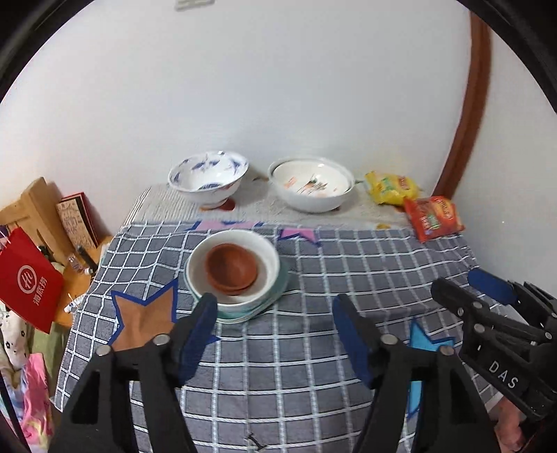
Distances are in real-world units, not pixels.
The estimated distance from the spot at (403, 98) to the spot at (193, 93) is 549mm.
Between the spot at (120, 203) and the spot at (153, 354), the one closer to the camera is the spot at (153, 354).
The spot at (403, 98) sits 411mm from the camera.
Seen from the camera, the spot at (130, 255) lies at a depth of 356mm.
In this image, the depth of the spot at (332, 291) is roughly 336mm.
